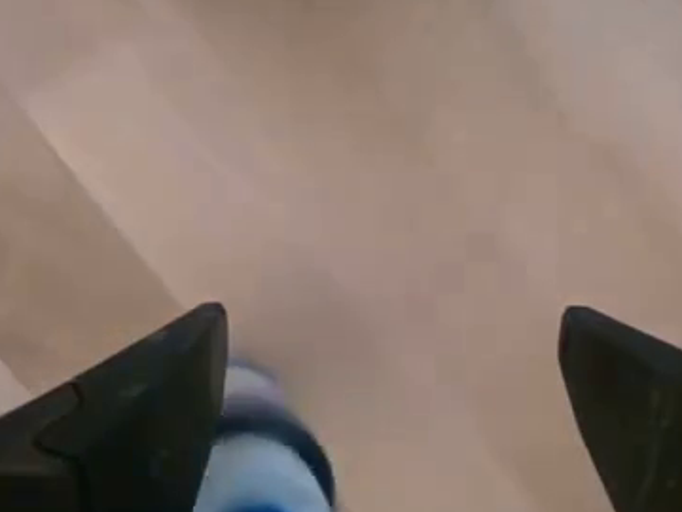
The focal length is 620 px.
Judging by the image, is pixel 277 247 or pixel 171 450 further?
pixel 277 247

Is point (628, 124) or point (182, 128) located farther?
point (628, 124)

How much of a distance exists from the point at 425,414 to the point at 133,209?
107 millimetres

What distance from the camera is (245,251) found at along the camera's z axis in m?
0.182

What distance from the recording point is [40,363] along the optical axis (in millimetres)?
170

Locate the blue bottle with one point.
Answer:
(251,507)

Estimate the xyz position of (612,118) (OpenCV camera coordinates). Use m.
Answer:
(0.093, -0.047, 0.208)

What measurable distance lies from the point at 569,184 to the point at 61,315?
163mm

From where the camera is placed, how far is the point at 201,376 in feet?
0.290

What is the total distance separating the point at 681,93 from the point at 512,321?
103 mm

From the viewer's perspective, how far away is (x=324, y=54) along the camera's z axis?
0.623 ft

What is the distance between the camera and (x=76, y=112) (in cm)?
17.5

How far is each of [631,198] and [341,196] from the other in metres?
0.101

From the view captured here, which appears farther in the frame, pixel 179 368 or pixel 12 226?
pixel 12 226

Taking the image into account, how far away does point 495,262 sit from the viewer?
0.197 metres

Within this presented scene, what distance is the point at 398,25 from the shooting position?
0.640 feet

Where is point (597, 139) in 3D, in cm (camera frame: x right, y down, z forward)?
(8.7, -4.0, 20.6)

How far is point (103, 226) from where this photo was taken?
6.89 inches
